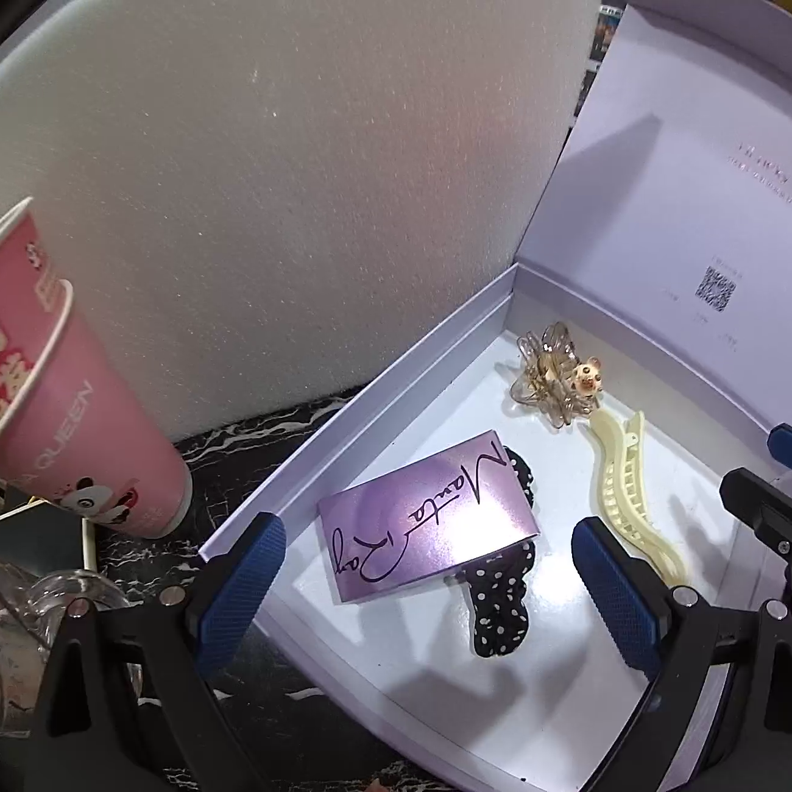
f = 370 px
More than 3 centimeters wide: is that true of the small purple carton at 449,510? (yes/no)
yes
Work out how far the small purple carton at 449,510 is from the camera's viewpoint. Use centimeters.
about 15.0 centimeters
